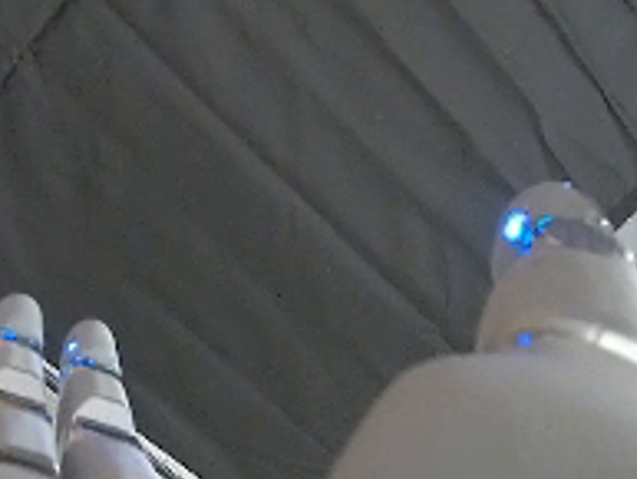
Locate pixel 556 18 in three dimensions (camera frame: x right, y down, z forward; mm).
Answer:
(290, -263, 1062)

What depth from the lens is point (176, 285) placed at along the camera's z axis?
97.5cm

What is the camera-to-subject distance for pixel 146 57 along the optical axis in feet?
2.84

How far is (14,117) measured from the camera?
0.82m

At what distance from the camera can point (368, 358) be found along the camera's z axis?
1125 millimetres

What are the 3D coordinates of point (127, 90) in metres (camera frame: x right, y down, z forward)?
(-0.238, -0.167, 0.869)

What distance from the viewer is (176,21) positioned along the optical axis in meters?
0.87

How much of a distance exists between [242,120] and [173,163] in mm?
102

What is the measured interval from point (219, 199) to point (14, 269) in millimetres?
279

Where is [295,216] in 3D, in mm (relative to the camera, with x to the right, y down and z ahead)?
(-42, -28, 1010)

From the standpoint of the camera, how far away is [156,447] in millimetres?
1043

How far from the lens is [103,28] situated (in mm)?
835

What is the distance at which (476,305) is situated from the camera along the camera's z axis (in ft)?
3.80

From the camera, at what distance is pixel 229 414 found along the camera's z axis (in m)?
1.07
